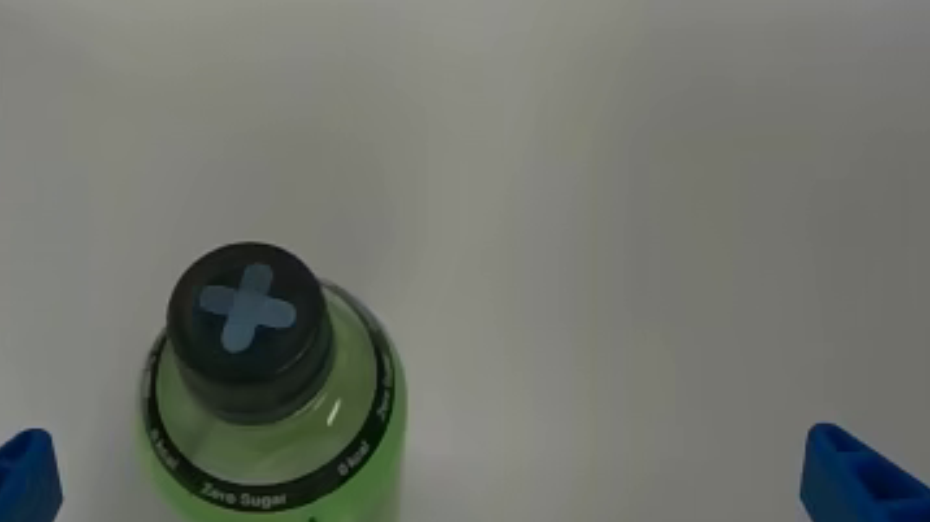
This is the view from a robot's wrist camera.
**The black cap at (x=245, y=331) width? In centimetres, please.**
Looks like 2.8 centimetres.

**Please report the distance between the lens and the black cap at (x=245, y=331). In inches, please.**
The black cap at (x=245, y=331) sits about 7.4 inches away.

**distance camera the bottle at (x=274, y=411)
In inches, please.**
The depth is 7.7 inches.

